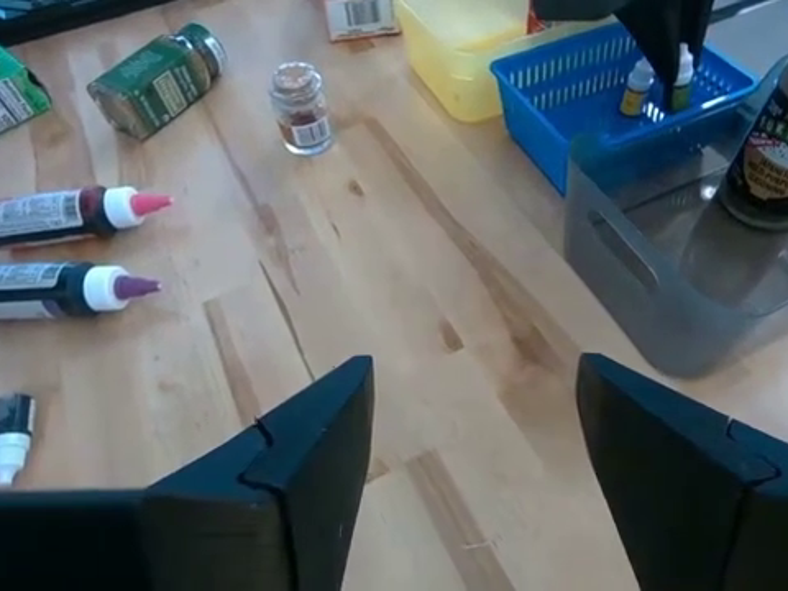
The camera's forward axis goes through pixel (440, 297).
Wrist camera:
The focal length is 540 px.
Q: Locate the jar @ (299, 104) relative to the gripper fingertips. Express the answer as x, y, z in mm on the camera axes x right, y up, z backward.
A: -109, 154, -275
